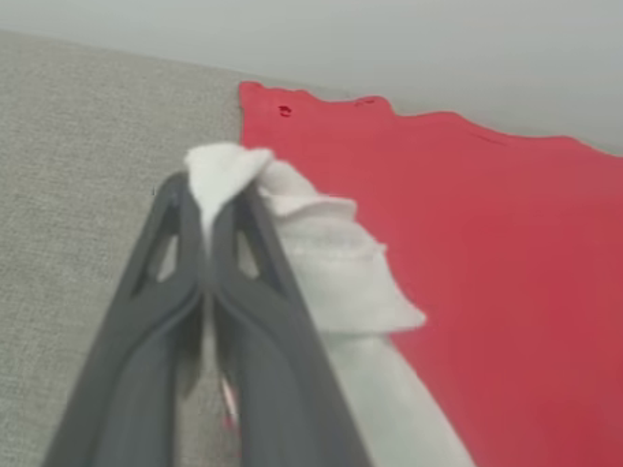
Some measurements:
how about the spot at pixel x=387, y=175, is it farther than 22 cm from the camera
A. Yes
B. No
A.
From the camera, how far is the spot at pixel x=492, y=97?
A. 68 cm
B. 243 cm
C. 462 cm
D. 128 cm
A.
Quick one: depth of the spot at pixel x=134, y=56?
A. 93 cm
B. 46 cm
B.
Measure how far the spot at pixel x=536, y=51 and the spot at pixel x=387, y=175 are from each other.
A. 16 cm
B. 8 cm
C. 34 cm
C.
